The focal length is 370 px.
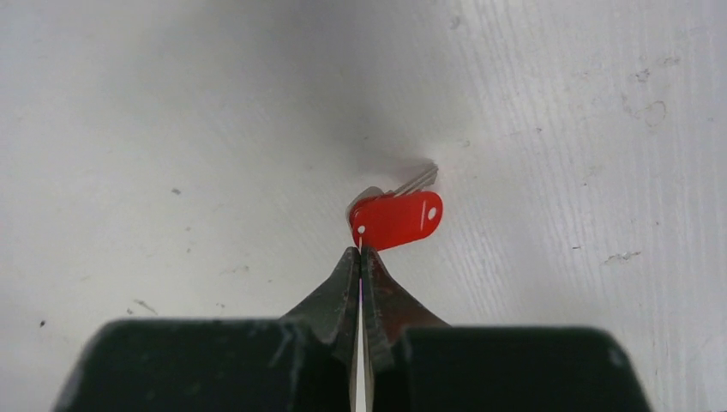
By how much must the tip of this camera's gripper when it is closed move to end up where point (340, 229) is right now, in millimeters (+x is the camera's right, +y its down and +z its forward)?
(-11, -7, 46)

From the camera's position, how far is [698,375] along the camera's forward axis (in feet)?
0.762

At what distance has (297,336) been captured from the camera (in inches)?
1.29

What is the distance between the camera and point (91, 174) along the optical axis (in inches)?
7.58

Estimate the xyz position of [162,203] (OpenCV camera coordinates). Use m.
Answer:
(-0.109, -0.003, 0.198)

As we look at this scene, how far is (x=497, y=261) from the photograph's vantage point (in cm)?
19.7

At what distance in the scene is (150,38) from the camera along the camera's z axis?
0.493 feet

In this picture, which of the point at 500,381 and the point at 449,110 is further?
the point at 449,110

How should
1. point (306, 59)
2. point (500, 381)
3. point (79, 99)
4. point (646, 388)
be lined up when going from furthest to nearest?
point (646, 388) → point (79, 99) → point (306, 59) → point (500, 381)

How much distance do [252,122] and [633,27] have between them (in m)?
0.153

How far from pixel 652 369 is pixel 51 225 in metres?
0.380

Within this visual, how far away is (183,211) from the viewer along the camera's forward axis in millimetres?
200

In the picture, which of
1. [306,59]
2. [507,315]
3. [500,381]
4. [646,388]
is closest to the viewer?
[500,381]

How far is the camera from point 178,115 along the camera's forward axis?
16.9 centimetres

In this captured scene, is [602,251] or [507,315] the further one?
[507,315]

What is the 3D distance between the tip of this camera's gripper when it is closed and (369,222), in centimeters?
2.8

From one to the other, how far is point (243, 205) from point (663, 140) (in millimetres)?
194

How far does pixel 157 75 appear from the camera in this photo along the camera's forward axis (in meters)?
0.159

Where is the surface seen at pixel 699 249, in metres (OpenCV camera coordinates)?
(0.164, 0.020, 0.180)

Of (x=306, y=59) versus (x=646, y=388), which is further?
(x=646, y=388)

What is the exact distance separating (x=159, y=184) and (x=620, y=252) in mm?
239

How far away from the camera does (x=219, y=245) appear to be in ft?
0.695

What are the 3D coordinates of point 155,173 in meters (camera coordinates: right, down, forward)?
(-0.106, -0.018, 0.188)

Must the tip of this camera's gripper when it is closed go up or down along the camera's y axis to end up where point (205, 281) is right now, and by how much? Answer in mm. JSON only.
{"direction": "down", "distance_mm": 28}

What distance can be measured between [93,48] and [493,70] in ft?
0.545

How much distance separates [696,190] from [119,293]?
32.9cm

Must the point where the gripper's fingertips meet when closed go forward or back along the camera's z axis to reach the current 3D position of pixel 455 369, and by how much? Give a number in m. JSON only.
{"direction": "back", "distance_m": 0.119}
